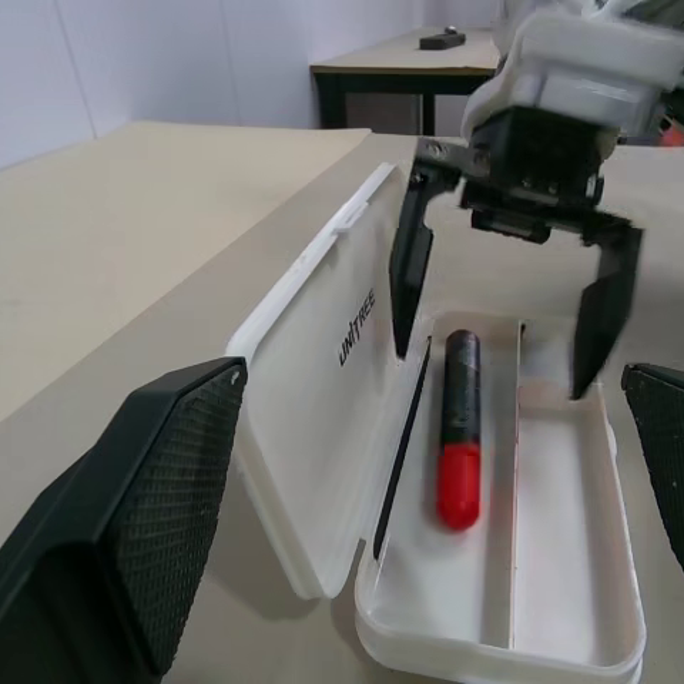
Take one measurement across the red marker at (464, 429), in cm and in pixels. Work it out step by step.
True size: about 1.7 cm
Edge pixels: (440, 429), (480, 430)
Apparent size = sqrt((480 - 440)^2 + (430 - 429)^2) = 40 px
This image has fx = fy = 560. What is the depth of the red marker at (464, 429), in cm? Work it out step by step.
Depth = focal length * true size / apparent size = 560 * 1.7 / 40 = 23.8 cm
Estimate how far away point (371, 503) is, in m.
0.220
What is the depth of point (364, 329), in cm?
22.4
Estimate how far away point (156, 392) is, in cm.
7.6
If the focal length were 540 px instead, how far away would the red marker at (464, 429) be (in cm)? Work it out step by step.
Depth = focal length * true size / apparent size = 540 * 1.7 / 40 = 22.9 cm
